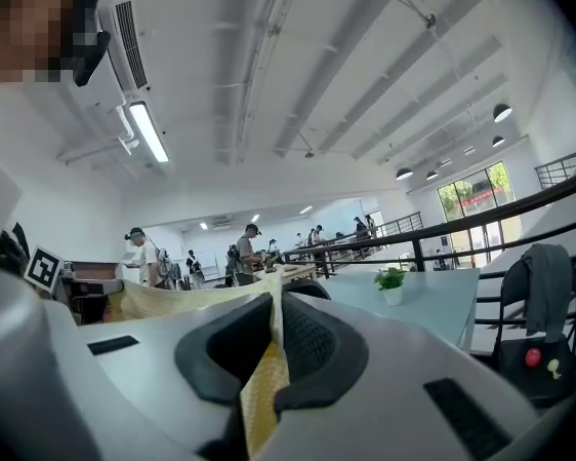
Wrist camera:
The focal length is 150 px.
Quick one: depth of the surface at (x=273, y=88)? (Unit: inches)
It's 78.8 in away.
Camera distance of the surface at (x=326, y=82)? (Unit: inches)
Roughly 75.5 in.
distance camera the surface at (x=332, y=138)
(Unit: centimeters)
I'd say 386.8 cm.
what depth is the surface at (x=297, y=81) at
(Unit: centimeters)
Roughly 194.9 cm from the viewpoint.
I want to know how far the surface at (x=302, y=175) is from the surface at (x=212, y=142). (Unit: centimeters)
Around 248.4 cm.
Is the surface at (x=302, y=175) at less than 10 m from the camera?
yes
